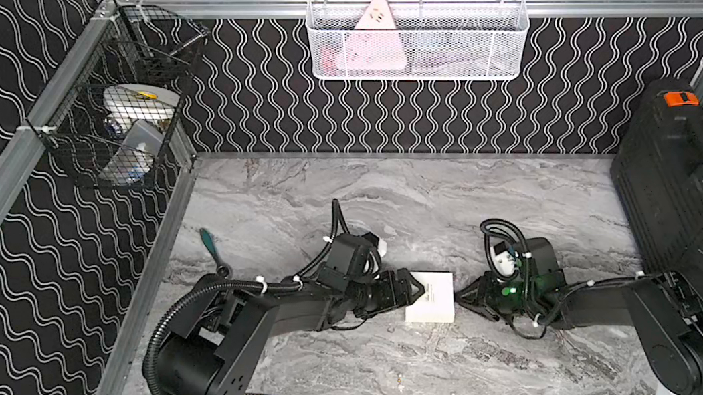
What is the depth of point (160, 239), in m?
1.134
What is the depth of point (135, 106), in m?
0.818
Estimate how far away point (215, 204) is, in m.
1.143
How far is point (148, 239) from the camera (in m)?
1.098
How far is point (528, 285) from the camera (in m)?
0.812
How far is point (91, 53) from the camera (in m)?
0.834
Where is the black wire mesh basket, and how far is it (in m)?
(118, 119), 0.840 m
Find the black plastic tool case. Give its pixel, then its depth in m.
(667, 168), 0.927 m
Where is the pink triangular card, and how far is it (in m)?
(376, 43), 0.879 m
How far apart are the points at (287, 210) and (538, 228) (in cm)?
56.2
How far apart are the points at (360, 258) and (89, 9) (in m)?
0.669
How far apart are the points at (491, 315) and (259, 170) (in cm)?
65.5
